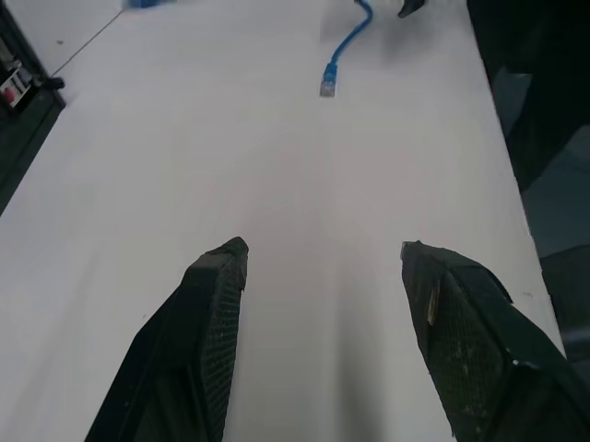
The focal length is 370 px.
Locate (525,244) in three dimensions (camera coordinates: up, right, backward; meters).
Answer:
(-0.011, 0.125, -0.196)

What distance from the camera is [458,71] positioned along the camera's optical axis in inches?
11.76

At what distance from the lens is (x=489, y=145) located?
0.246 m

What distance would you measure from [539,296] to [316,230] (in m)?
0.116

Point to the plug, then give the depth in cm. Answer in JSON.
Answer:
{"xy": [329, 85], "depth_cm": 28.2}

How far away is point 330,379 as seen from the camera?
153mm

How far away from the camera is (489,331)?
6.1 cm

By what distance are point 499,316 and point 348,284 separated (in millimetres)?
119

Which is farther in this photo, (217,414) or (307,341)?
(307,341)

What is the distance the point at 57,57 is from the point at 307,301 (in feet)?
1.128

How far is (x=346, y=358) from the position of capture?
15.8 cm

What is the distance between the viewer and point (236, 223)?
20.8 cm

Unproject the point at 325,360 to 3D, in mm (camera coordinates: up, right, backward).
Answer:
(-60, 14, -158)

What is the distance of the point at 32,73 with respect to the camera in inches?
10.24

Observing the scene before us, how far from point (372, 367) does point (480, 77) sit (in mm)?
256

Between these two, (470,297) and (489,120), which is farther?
(489,120)

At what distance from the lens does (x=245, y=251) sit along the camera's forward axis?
0.350ft

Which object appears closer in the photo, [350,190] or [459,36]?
[350,190]
